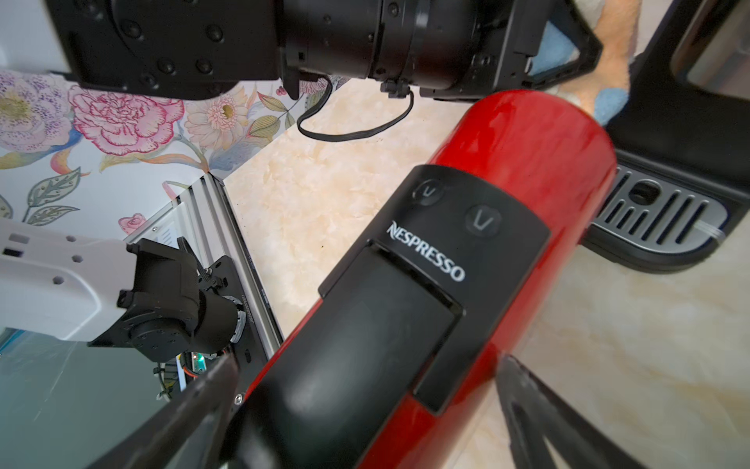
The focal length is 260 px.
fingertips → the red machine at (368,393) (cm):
1.3
